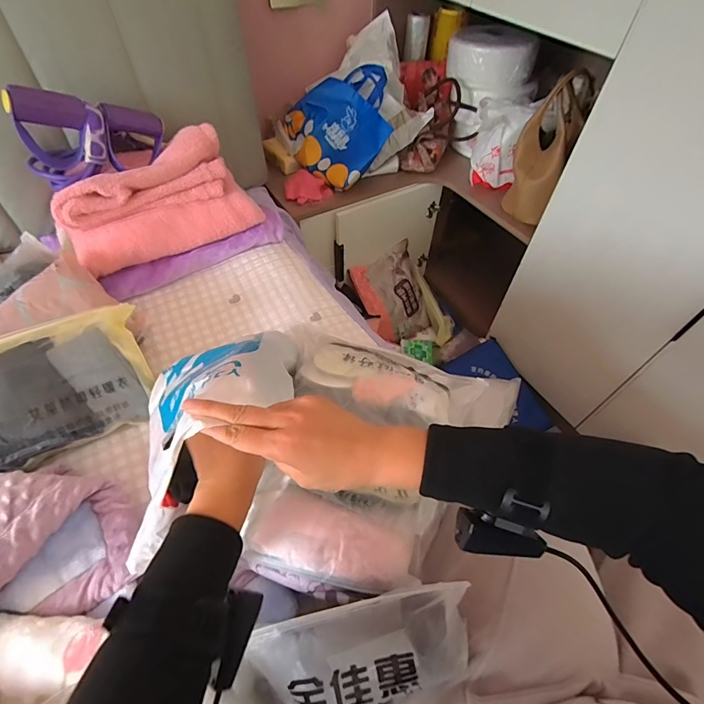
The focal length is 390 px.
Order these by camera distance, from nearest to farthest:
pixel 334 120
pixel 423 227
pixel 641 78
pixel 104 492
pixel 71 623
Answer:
pixel 71 623, pixel 104 492, pixel 641 78, pixel 334 120, pixel 423 227

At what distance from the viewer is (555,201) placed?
3.119 feet

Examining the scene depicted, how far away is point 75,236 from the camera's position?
2.395ft

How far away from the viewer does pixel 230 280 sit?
810 millimetres

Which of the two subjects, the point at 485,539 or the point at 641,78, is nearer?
the point at 485,539

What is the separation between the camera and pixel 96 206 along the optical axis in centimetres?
69.4

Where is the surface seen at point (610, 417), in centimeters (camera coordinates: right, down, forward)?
(73.8, 18.8, 110.5)

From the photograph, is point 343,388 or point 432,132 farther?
point 432,132

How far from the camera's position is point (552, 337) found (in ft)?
3.694

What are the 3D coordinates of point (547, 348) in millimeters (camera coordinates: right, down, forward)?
(584, -12, 1157)

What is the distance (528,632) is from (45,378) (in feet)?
2.262

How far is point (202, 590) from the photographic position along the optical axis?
0.306 m

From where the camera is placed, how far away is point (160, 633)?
0.274 metres

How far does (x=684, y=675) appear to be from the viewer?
0.390 metres

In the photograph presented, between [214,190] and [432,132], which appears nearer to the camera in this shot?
[214,190]

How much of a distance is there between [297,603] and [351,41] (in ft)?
4.829

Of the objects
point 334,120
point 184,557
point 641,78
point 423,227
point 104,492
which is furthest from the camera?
point 423,227

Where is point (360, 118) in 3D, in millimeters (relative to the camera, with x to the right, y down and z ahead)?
(23, -669, 1106)

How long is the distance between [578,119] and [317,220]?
74.9 cm

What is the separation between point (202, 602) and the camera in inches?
11.89

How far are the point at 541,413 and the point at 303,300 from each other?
0.884 meters

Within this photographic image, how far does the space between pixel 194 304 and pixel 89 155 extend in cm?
31.8

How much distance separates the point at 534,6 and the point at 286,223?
75.5 centimetres
